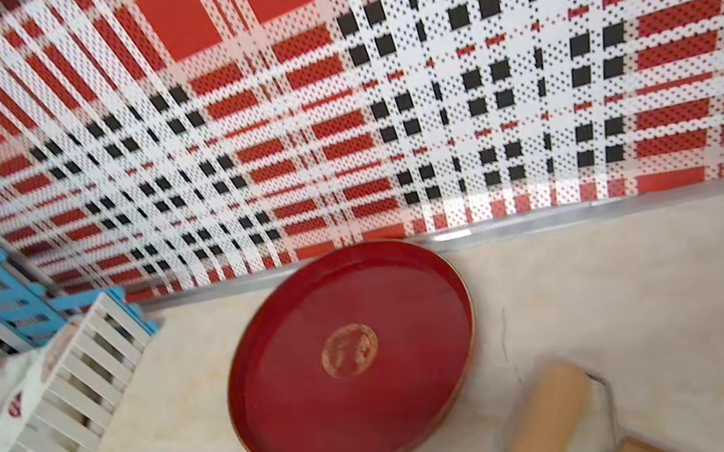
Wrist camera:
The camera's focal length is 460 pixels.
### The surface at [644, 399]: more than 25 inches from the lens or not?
no

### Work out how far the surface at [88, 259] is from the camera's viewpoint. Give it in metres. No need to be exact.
0.78

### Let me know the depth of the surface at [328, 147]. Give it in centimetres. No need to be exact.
61

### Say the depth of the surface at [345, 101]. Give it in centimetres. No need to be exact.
57

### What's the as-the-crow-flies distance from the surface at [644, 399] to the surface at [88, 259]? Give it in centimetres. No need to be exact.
82

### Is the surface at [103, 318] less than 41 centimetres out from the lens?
no

